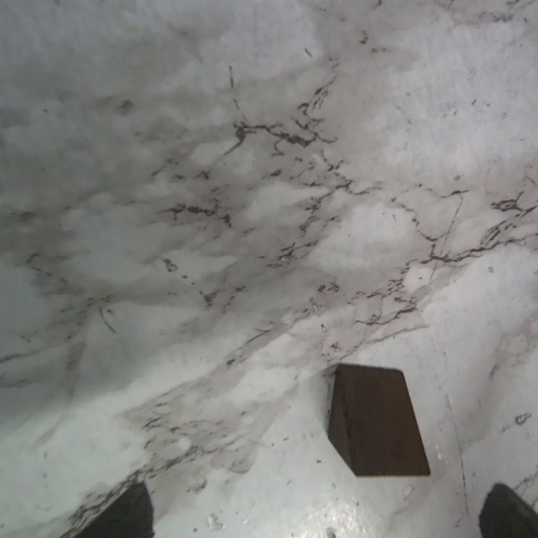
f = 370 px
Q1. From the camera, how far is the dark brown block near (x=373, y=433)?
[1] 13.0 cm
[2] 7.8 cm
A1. [1]

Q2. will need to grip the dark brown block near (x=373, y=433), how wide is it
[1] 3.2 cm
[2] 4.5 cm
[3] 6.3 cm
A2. [1]

